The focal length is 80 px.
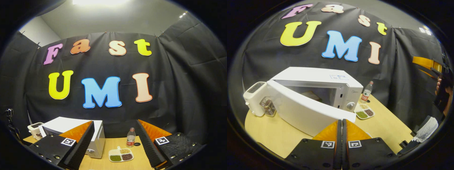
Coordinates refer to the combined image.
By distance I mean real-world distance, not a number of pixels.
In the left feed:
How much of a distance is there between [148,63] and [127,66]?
237mm

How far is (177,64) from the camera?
58.8 centimetres

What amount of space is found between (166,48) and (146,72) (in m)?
0.48

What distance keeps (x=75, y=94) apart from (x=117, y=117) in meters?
0.45

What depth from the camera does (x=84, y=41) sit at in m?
0.74

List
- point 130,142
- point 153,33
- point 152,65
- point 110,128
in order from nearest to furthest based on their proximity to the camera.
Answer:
point 130,142 → point 110,128 → point 152,65 → point 153,33

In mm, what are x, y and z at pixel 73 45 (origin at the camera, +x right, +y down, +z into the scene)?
(-461, -526, 728)

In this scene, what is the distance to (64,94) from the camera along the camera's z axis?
0.63m

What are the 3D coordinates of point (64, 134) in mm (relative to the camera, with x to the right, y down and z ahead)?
(-69, 77, 75)

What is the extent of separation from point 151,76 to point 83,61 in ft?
2.26

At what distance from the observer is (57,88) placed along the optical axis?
63.5 cm

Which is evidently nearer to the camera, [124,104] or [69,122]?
[69,122]

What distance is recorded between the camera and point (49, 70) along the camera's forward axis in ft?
2.14

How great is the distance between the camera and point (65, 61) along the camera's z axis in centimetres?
68.7

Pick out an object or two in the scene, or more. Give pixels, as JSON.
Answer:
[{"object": "table", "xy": [128, 166]}]

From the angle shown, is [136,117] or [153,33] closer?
[136,117]

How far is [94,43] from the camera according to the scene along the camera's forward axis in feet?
2.46

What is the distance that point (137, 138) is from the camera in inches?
21.67
